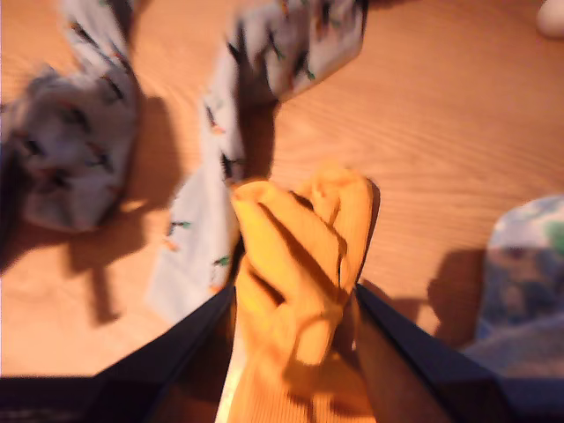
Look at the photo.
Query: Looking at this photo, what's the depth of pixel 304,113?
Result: 11.9 inches
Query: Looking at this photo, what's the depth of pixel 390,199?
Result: 10.7 inches
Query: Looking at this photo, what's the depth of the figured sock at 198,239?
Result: 10.5 inches
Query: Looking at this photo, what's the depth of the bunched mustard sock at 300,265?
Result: 8.8 inches
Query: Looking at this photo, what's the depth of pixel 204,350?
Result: 3.8 inches
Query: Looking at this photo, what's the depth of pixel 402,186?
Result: 10.8 inches
